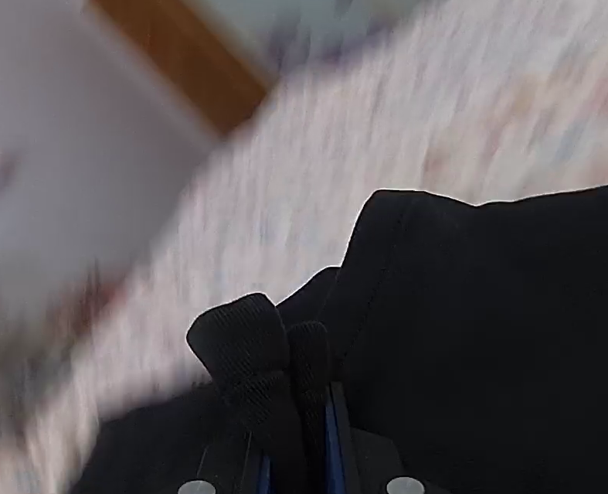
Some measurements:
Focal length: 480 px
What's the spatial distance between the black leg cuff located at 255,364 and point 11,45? about 11.1 ft
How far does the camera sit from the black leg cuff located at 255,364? about 0.3 ft
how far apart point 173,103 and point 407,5 about 6.9 ft
